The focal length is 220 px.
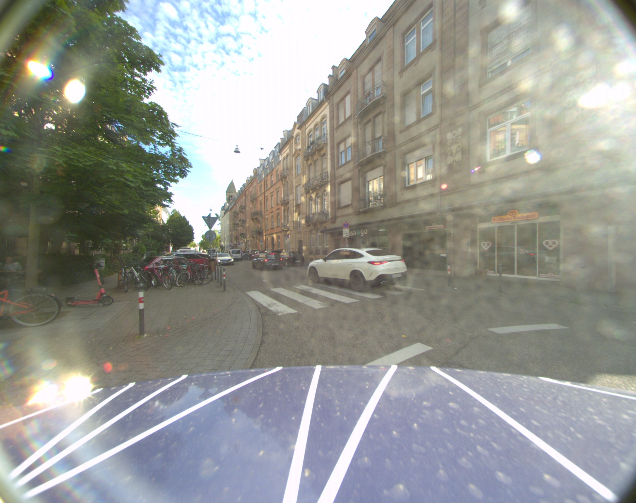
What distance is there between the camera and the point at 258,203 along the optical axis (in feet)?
142

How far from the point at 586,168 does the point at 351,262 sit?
802cm

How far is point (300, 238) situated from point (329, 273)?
713 inches

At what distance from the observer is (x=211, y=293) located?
912cm

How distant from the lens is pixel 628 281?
21.6 ft

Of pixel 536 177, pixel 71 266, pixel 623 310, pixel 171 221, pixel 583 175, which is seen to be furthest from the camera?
pixel 171 221

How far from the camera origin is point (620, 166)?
21.6ft

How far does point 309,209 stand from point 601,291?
21081mm

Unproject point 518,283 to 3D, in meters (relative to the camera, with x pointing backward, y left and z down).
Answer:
(-8.92, -7.96, 1.18)

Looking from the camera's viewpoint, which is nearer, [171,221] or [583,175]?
[583,175]

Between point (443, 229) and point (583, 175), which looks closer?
point (583, 175)

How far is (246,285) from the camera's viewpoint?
1136 cm

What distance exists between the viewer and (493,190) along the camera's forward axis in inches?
369

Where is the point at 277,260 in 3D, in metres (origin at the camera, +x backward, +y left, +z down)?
(-17.78, 3.35, 0.53)

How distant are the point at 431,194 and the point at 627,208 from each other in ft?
21.1

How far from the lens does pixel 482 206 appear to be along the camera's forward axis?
28.2 feet

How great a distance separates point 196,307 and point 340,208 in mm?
14687

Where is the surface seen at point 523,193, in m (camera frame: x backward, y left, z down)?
(-8.51, -7.79, -2.28)

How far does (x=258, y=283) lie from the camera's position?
1202cm

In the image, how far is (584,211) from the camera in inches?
281

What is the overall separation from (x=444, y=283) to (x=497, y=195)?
4210 mm

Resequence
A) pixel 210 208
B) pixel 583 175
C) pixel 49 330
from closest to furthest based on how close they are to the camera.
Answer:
1. pixel 49 330
2. pixel 583 175
3. pixel 210 208

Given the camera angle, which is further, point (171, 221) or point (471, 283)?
point (171, 221)
